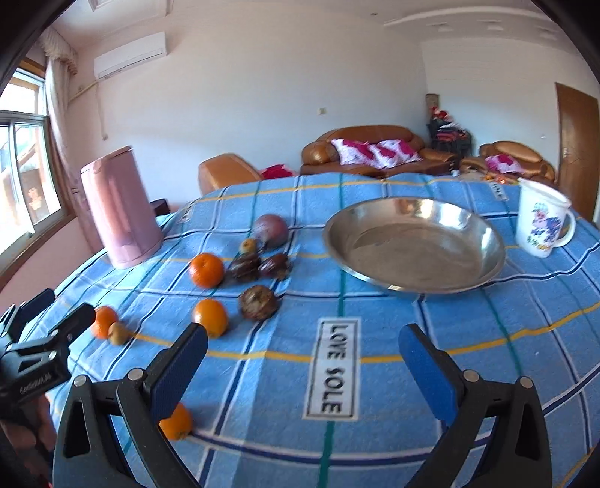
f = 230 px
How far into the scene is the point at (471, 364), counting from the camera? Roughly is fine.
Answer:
13 cm.
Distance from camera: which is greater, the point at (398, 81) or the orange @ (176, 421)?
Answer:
The point at (398, 81).
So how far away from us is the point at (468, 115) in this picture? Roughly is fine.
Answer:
261 cm.
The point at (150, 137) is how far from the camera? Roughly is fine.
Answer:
174 cm.
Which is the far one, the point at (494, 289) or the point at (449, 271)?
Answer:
The point at (449, 271).
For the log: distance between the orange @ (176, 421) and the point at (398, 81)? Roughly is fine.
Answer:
431 cm.
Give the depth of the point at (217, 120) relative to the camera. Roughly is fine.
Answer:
201 cm.
